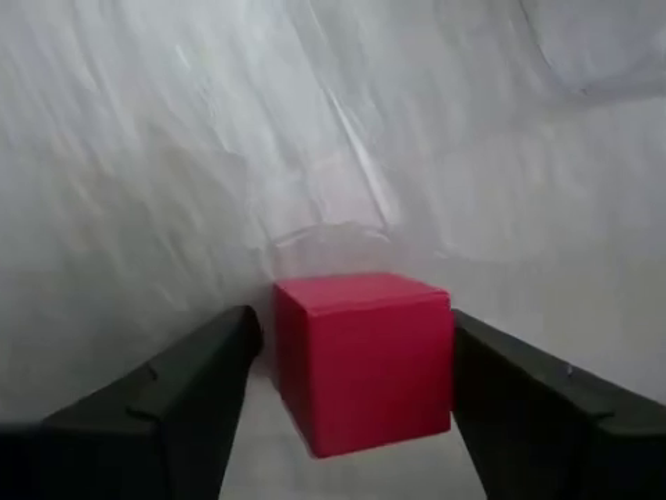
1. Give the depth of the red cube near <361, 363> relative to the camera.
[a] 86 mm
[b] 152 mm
a
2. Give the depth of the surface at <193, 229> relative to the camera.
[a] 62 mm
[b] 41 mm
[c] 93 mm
c
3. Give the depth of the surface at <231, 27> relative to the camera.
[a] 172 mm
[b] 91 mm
b
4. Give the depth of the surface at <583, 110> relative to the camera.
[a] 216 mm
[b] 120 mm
b
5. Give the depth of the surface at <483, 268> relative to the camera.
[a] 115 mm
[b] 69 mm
a
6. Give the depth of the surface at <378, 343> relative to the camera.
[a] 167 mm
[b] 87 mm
b
